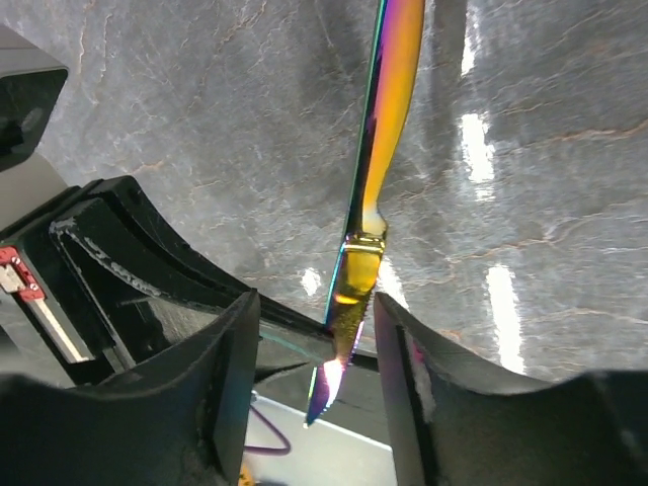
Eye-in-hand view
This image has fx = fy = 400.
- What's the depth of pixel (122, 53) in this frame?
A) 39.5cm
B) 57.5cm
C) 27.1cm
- C
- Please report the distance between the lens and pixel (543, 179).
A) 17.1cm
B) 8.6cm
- A
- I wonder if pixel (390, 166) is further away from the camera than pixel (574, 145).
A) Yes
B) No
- A
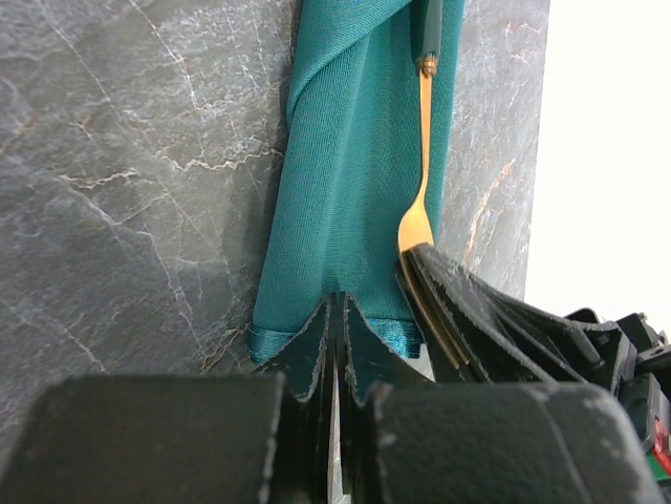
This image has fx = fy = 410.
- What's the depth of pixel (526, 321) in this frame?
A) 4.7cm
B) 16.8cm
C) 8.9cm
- B
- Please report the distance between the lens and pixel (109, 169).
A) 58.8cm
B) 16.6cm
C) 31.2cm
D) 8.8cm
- D
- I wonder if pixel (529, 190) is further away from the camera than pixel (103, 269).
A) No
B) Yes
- B
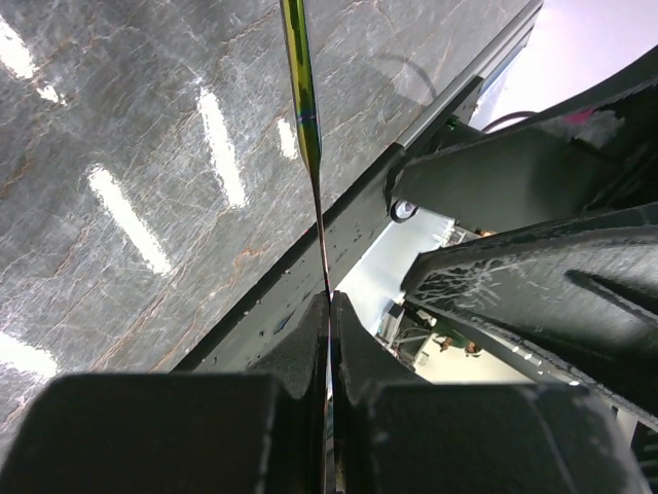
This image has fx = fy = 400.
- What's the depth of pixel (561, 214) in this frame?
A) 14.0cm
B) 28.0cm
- A
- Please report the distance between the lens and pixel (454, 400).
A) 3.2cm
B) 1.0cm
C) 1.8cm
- A
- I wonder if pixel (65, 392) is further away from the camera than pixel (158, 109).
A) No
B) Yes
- A
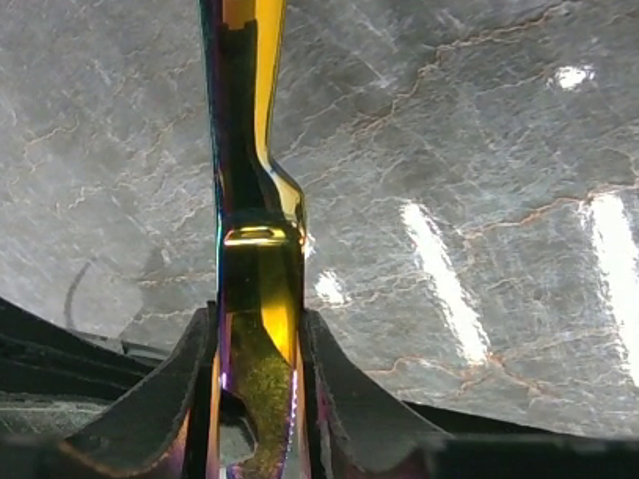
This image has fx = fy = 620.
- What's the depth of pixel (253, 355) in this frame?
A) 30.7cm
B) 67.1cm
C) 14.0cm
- C
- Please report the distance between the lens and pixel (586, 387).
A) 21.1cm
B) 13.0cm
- A
